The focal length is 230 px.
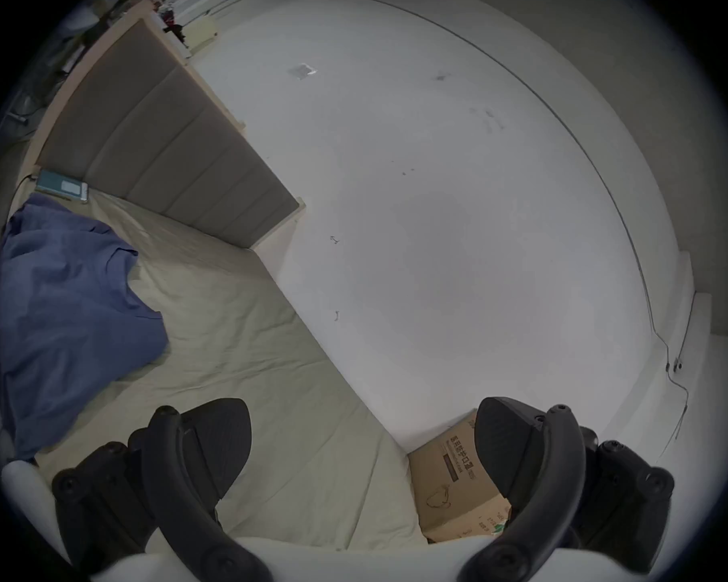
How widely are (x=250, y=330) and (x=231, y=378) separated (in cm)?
23.1

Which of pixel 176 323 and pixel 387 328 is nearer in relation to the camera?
pixel 176 323

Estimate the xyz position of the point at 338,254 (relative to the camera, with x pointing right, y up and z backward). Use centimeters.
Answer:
(-13.2, 19.5, -118.8)

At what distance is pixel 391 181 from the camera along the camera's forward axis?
3.890ft

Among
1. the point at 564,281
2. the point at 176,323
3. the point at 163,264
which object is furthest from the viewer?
the point at 564,281

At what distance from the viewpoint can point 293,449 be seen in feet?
1.489

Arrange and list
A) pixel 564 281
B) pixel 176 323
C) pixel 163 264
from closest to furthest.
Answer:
pixel 176 323 → pixel 163 264 → pixel 564 281

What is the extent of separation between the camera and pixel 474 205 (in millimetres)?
1160

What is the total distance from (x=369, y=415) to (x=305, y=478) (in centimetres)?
74.2

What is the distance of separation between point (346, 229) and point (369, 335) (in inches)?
22.47

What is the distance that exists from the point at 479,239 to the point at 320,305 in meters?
0.945

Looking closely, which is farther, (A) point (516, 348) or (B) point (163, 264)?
(A) point (516, 348)

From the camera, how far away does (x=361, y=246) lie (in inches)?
46.63

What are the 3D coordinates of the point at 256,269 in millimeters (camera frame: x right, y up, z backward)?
(-529, 107, -1041)

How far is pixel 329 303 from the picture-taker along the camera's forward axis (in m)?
1.182

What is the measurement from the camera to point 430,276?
45.80 inches

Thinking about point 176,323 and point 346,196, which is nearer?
point 176,323

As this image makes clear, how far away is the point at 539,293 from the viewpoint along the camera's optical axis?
1.122 m

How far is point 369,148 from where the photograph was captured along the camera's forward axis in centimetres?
119.5

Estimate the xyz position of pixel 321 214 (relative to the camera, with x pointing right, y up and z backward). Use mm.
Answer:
(-231, 420, -1197)

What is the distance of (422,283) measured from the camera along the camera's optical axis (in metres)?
1.165

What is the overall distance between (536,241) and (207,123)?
1.646m

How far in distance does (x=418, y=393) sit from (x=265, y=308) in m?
0.895
